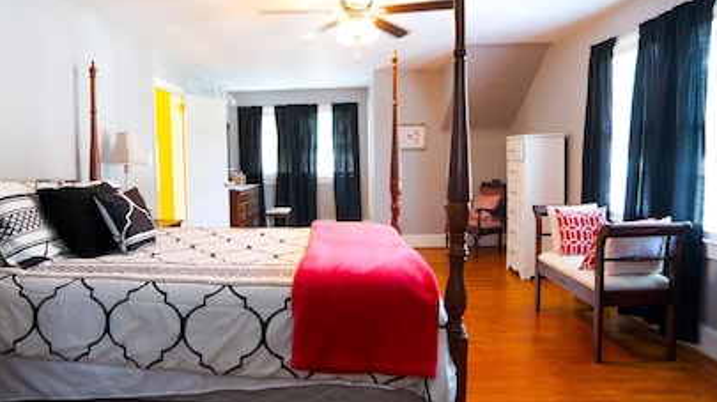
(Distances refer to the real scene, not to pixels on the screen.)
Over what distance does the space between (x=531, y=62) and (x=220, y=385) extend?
15.1ft

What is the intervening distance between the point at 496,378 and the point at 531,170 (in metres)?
2.46

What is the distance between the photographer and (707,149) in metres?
3.04

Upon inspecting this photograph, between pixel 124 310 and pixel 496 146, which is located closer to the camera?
pixel 124 310

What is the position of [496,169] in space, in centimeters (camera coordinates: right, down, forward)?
(170, -40, 605)

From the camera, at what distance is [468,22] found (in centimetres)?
401

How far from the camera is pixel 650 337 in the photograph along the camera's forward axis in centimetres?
326

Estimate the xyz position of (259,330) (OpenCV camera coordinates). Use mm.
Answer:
(-367, 468, 1638)

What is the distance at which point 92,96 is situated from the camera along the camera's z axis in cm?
302

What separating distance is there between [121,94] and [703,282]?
4.32 meters

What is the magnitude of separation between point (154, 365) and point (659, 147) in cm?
327

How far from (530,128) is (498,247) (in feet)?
4.83

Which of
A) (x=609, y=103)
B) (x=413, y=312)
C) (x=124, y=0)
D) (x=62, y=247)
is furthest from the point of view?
(x=609, y=103)

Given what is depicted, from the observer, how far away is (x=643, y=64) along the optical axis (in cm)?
343

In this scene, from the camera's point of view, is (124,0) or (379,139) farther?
(379,139)

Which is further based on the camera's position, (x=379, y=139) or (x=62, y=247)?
(x=379, y=139)

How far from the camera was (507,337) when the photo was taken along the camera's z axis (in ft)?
10.4

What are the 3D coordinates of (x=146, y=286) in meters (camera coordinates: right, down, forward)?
(-0.82, 0.33, 1.68)

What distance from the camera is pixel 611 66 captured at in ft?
12.9

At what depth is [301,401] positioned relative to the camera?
170 centimetres

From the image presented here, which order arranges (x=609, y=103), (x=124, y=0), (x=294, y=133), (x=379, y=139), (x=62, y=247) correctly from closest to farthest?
1. (x=62, y=247)
2. (x=124, y=0)
3. (x=609, y=103)
4. (x=379, y=139)
5. (x=294, y=133)

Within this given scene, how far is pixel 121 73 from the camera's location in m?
3.66

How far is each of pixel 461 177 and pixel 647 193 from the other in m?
2.31
